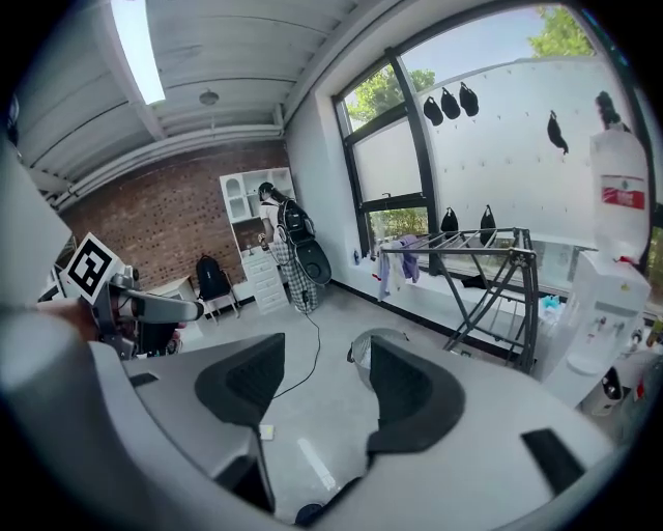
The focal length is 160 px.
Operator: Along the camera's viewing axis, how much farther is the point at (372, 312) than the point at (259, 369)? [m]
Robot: 1.5 m
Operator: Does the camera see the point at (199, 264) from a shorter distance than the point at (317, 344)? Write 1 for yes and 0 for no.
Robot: 0
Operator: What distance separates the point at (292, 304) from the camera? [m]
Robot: 2.1 m
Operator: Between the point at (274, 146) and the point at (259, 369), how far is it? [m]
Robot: 3.0 m
